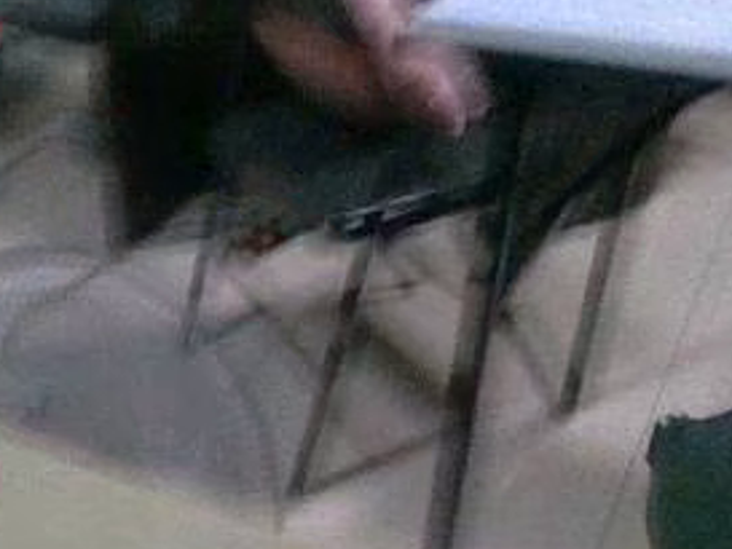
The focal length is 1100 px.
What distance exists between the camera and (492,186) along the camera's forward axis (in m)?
0.798

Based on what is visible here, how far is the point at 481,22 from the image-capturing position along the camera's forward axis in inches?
29.09

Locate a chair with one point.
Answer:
(352, 153)

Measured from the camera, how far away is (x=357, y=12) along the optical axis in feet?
3.459

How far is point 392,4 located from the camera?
108.8cm

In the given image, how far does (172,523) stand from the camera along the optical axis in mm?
319
